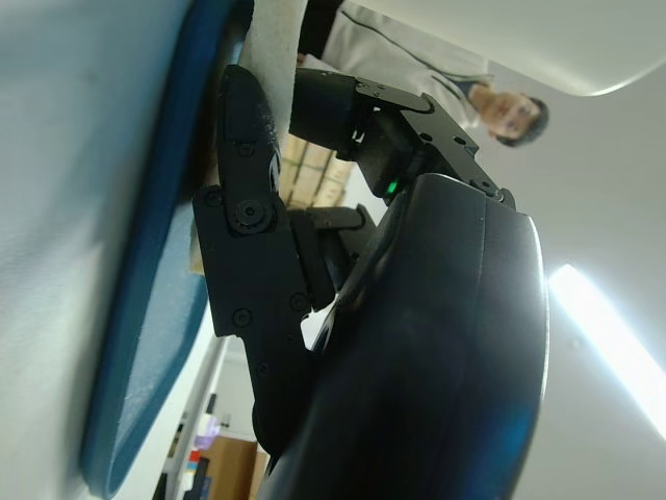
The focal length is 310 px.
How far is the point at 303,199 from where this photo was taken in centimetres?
313.0
